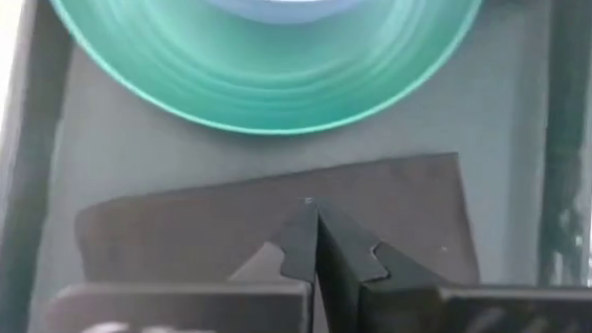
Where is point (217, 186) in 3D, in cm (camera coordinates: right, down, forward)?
(-4.9, 1.3, 20.5)

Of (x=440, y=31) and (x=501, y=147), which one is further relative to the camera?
(x=501, y=147)

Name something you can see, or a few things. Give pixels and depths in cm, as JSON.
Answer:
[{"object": "napkin", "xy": [209, 235], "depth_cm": 20.1}]

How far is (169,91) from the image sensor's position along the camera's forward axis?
7.12 inches

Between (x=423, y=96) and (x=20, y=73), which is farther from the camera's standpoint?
(x=423, y=96)

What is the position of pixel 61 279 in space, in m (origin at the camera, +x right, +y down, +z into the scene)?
(-0.139, 0.067, 0.190)

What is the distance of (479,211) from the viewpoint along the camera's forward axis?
0.744ft

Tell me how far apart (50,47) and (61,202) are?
93mm

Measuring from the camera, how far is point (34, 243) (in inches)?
7.37

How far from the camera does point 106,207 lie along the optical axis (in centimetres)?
19.6

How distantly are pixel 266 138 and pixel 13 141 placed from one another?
0.14 m

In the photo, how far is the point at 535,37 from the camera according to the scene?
23.9 cm

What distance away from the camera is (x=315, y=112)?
0.19 m

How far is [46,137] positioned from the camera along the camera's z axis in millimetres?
192

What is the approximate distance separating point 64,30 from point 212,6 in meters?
0.09

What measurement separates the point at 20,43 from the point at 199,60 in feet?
0.33

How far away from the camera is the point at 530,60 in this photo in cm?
23.8
